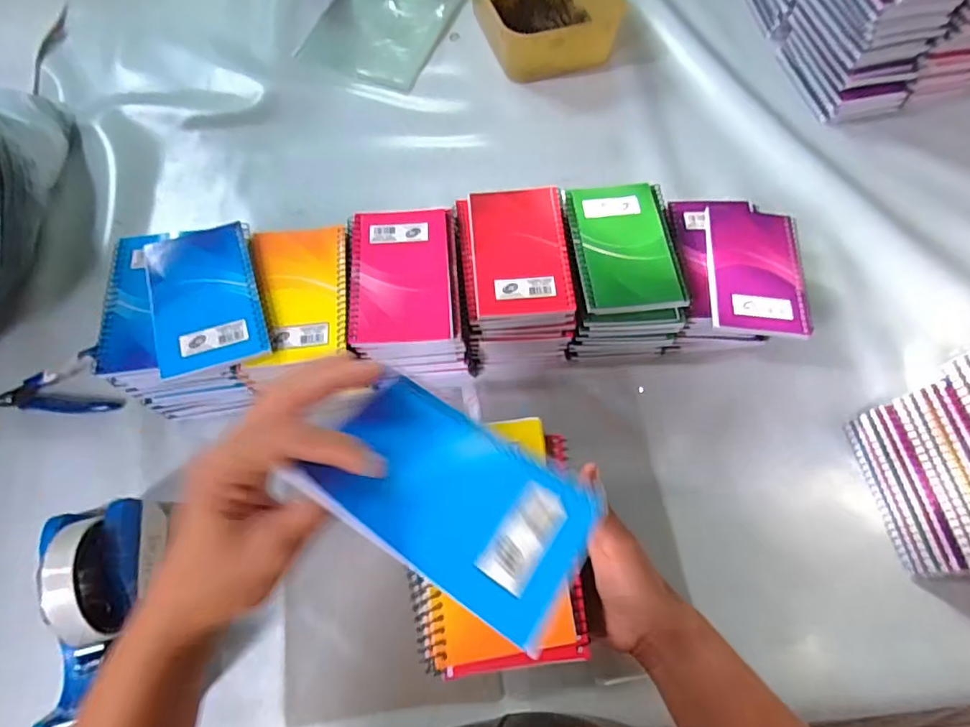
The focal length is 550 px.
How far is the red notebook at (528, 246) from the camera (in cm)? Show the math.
Edges: (517, 190), (528, 317)
Real span ≈ 11.1 cm
Span in pixels = √((528 − 517)² + (317 − 190)²) = 127 px
Depth = focal length × real span / span in pixels = 550 × 11.1 / 127 = 48.1 cm
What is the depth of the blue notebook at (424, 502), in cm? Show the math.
Edges: (343, 419), (570, 583)
Real span ≈ 13.1 cm
Span in pixels = √((570 − 343)² + (583 − 419)²) = 280 px
Depth = focal length × real span / span in pixels = 550 × 13.1 / 280 = 25.7 cm
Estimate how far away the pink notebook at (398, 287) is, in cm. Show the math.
Edges: (404, 211), (404, 344)
Real span ≈ 11.2 cm
Span in pixels = 344 − 211 = 133 px
Depth = focal length × real span / span in pixels = 550 × 11.2 / 133 = 46.3 cm
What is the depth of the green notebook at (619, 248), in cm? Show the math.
Edges: (612, 185), (639, 311)
Real span ≈ 11.5 cm
Span in pixels = √((639 − 612)² + (311 − 185)²) = 129 px
Depth = focal length × real span / span in pixels = 550 × 11.5 / 129 = 49.0 cm
